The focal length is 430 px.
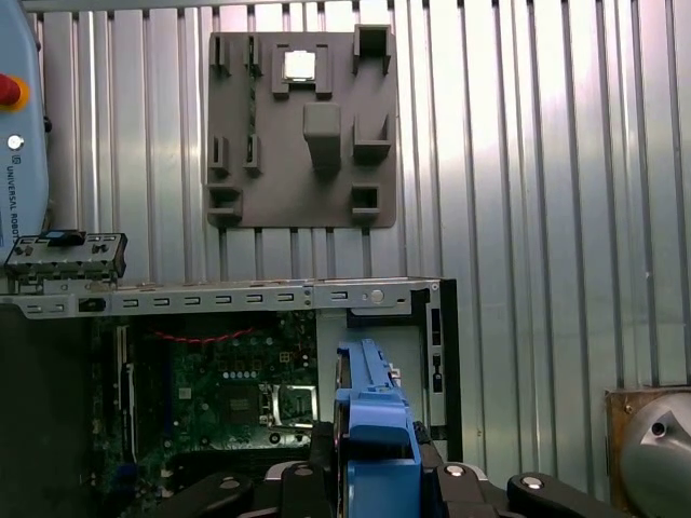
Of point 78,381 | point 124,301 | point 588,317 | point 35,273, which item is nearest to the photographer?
point 124,301

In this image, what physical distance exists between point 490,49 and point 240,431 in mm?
505

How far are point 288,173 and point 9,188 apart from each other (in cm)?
28.7

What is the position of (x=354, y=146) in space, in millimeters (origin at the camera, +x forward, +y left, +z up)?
(434, -9, 120)

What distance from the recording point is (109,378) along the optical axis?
0.449m

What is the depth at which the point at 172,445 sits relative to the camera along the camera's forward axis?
1.477 feet

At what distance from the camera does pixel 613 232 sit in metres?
0.475

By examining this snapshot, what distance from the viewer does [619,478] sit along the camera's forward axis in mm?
461

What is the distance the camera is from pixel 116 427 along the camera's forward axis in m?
0.448

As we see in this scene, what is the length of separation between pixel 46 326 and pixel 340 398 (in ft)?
1.172

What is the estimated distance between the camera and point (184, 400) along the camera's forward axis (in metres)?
0.453

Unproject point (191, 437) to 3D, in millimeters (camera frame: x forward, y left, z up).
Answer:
(451, 164, -185)

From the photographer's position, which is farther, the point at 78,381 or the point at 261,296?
the point at 78,381

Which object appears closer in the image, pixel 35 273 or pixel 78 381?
pixel 35 273

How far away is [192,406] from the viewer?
452 millimetres

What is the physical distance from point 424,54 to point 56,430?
534 millimetres

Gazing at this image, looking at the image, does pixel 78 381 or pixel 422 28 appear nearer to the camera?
pixel 78 381

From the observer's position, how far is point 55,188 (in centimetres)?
47.2

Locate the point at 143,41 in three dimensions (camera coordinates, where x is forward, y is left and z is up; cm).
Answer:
(47.7, 22.9, 25.1)

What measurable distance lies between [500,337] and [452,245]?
0.115 m

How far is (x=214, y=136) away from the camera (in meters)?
0.450

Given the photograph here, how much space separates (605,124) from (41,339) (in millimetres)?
614

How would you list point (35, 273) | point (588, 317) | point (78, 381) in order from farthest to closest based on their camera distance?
1. point (588, 317)
2. point (78, 381)
3. point (35, 273)
